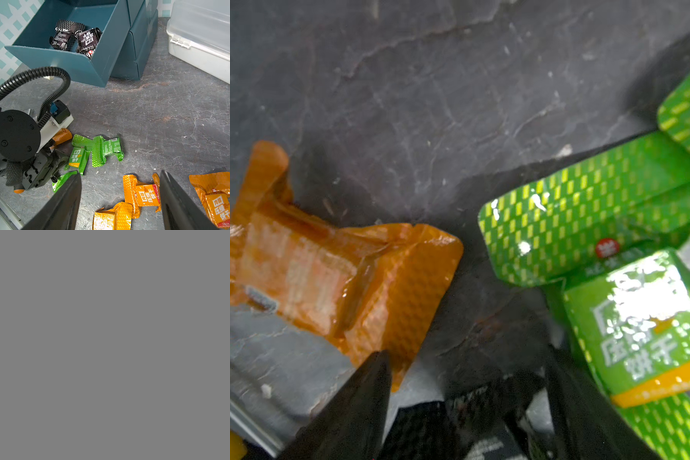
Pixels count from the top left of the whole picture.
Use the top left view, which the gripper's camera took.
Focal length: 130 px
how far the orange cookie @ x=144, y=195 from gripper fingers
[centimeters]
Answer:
18.4 centimeters
